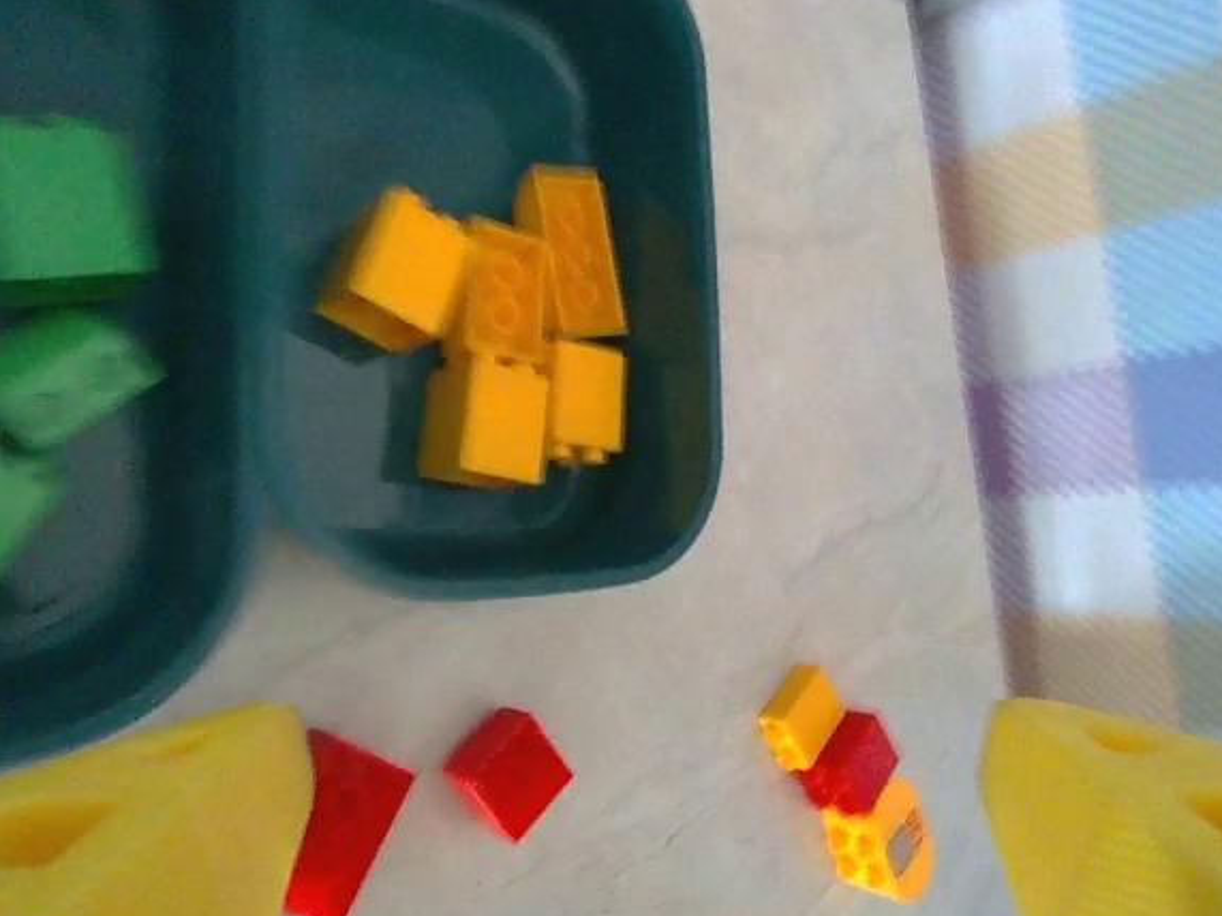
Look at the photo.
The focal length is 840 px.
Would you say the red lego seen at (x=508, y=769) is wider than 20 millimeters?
Yes

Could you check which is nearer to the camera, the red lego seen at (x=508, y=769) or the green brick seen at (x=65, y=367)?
The green brick

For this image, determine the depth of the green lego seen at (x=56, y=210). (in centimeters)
20.9 centimeters

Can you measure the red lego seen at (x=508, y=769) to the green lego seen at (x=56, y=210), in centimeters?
21.3 centimeters

